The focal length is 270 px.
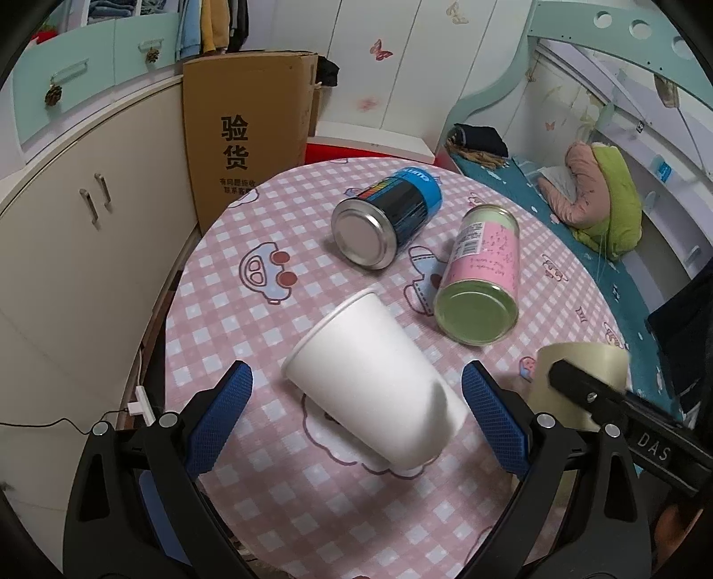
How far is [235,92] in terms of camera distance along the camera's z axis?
2.144 ft

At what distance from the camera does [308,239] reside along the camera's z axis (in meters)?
0.256

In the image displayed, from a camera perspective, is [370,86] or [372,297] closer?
[372,297]

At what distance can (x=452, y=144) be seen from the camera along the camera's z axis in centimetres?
133.5

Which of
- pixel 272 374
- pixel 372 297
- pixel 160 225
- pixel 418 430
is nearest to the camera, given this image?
pixel 418 430

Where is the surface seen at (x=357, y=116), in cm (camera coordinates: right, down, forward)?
(-0.3, -98.6, 137.0)

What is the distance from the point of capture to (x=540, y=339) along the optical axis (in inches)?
9.12

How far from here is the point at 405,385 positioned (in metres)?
0.121

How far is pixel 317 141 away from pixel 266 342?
125.6 centimetres

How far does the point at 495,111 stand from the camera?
1.277m

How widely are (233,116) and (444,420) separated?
0.997 m

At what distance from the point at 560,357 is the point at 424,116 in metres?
1.648

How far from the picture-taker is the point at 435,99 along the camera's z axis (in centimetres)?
127.7

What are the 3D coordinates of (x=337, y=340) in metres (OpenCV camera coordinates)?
(-0.009, 0.024, 0.122)

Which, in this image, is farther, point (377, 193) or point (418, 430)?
point (377, 193)

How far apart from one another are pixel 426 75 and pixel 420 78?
0.116ft

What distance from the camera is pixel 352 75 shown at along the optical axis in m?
1.171

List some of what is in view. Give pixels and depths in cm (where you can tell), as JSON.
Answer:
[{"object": "bed", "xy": [621, 286]}, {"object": "cardboard box", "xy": [245, 133], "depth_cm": 78.6}, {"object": "white paper cup", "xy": [378, 382], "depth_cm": 12.0}, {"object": "pink can", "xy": [481, 275], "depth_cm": 17.4}, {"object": "pink checked table", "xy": [223, 285], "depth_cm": 20.4}]
